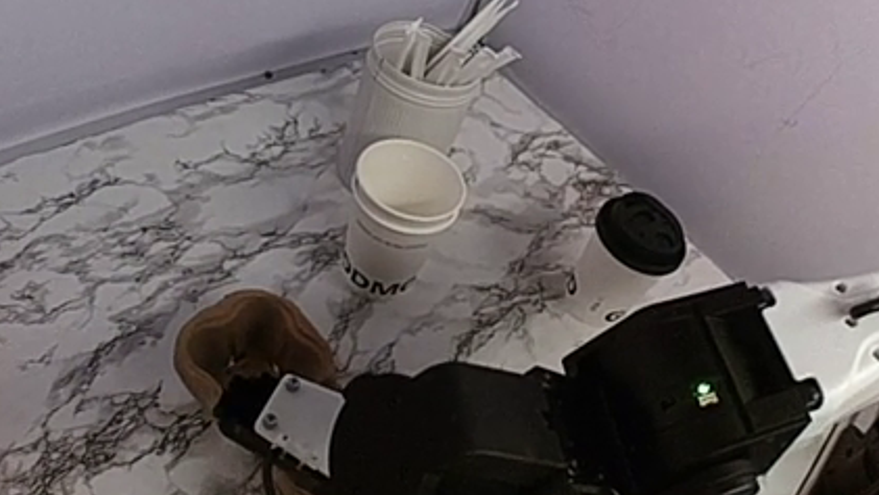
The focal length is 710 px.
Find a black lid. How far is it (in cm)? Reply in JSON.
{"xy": [642, 234], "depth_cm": 61.1}
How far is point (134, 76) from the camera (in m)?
0.655
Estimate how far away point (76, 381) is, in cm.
45.3
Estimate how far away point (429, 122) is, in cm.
62.9
